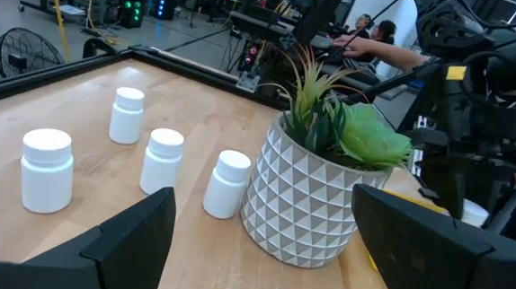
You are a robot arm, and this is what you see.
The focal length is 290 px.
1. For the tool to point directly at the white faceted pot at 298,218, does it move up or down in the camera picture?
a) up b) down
b
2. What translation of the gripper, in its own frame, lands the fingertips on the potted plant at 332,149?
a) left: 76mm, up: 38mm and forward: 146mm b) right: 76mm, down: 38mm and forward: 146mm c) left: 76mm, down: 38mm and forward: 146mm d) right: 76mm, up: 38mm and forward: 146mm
b
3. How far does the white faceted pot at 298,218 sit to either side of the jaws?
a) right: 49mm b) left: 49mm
a
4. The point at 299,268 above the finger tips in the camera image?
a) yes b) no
b
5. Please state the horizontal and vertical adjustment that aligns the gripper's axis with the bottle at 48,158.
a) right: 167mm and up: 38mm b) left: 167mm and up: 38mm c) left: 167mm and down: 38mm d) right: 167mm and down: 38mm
c
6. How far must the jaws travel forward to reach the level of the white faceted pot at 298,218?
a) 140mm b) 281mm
a
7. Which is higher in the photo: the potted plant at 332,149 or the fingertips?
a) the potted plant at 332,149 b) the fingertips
a
